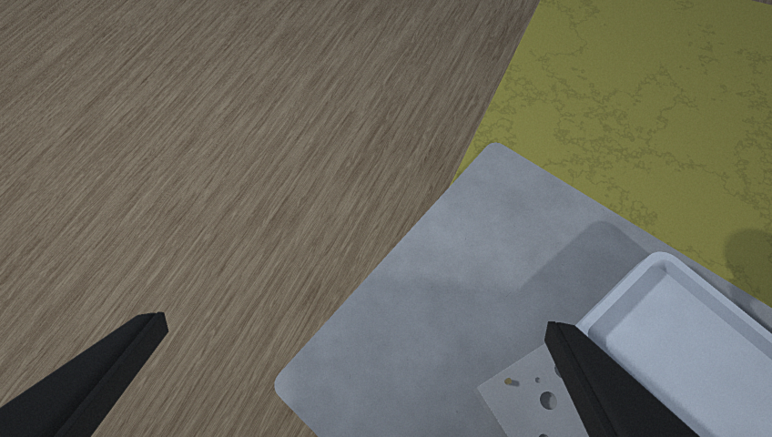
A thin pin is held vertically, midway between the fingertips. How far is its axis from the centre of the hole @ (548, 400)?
15.3 cm.

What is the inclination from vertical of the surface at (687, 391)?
90 degrees.

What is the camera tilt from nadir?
27 degrees.

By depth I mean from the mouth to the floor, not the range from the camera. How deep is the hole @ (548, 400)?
0.9 cm.

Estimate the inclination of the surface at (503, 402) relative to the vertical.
90 degrees.

